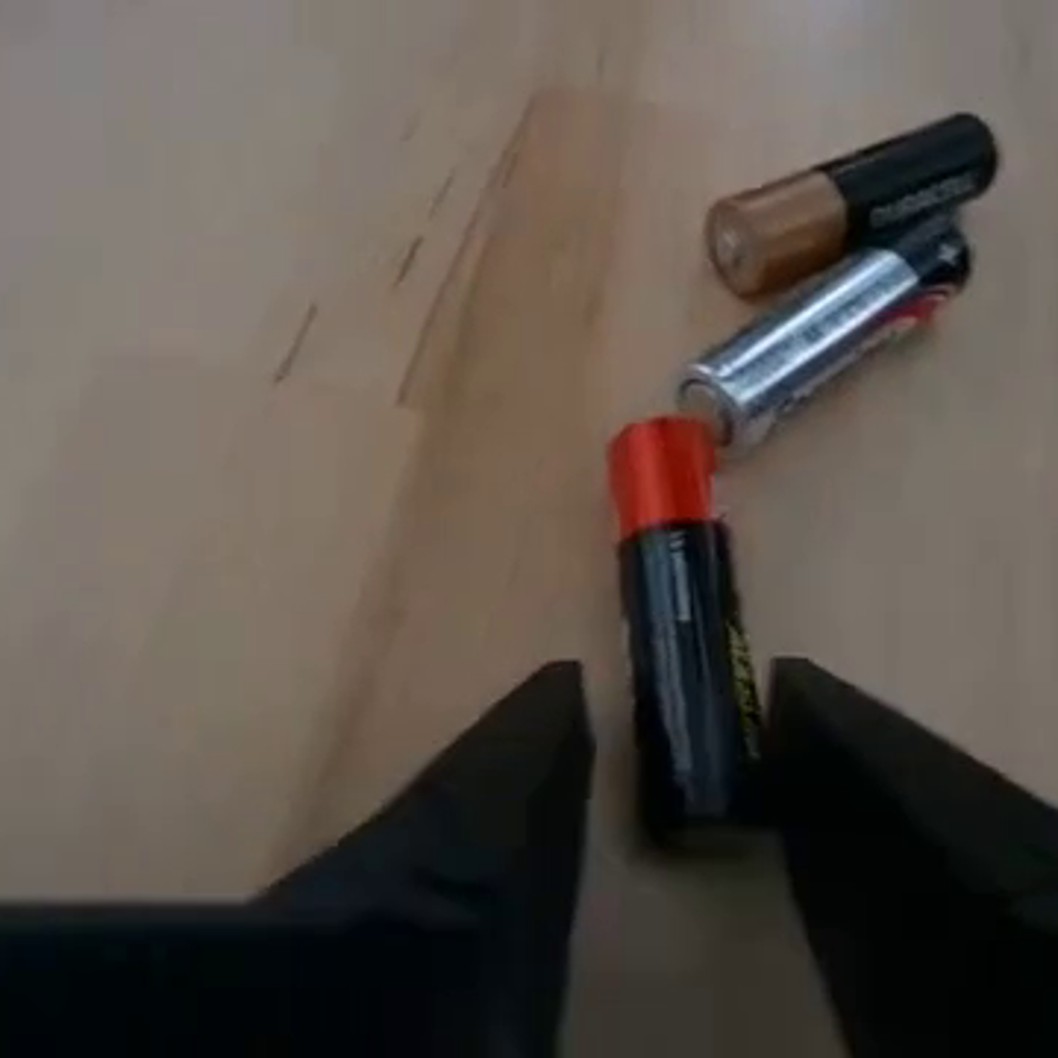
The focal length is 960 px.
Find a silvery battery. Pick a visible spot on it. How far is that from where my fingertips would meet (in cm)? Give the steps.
Where the fingertips would meet: pixel (667, 704), depth ≈ 11.0 cm
Silvery battery: pixel (877, 298), depth ≈ 12.7 cm
Forward = object depth − fingertip depth = 12.7 − 11.0 = 1.7 cm
Right of the fingertips ≈ 3.0 cm
Down from the fingertips ≈ -5.1 cm
Straight-line distance = √(forward² + right² + down²) = √(1.7² + 3.0² + (-5.1)²) = 6.2 cm
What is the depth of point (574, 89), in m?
0.16
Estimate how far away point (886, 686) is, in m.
0.11
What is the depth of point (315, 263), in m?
0.14
